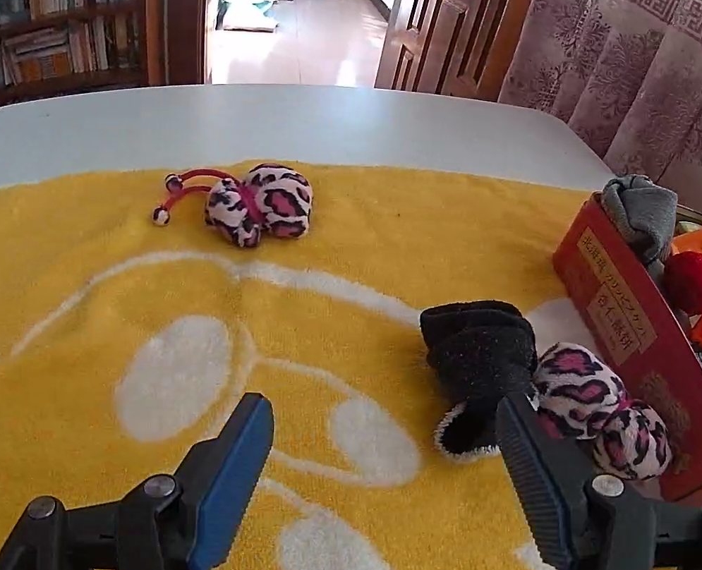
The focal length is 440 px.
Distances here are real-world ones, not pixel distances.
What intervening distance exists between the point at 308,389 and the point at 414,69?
1372 mm

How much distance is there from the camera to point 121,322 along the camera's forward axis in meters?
0.212

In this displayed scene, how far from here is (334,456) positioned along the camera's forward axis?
182mm

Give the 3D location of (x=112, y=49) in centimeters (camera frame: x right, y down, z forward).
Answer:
(-82.9, -79.3, 115.6)

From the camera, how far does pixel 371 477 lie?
6.97 inches

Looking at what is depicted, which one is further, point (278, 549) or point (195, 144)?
point (195, 144)

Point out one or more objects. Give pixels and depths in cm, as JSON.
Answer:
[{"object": "yellow towel", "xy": [25, 298], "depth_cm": 21.0}, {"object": "half-hidden sock", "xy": [477, 355], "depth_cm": 18.2}]

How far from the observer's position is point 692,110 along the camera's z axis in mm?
340

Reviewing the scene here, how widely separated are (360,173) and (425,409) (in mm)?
201

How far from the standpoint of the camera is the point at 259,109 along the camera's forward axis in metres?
0.405

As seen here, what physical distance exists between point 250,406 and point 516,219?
28.5 cm

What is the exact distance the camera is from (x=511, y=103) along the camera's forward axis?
28.35 inches

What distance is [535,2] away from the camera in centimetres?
58.1

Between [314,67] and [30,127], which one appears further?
[314,67]

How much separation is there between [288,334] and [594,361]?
156mm

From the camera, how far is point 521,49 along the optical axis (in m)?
0.656

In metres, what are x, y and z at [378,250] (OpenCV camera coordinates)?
(0.018, -0.022, 0.278)

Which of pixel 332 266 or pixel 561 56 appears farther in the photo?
pixel 561 56
